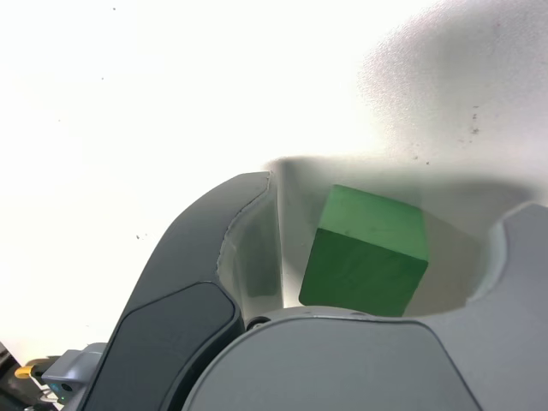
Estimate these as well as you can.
| pixel (288,146) vs pixel (24,270) closest | pixel (288,146) |
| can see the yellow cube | nope |
| depth at the green cube | 11.8 centimetres |
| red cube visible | nope |
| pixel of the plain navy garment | plain navy garment not visible |
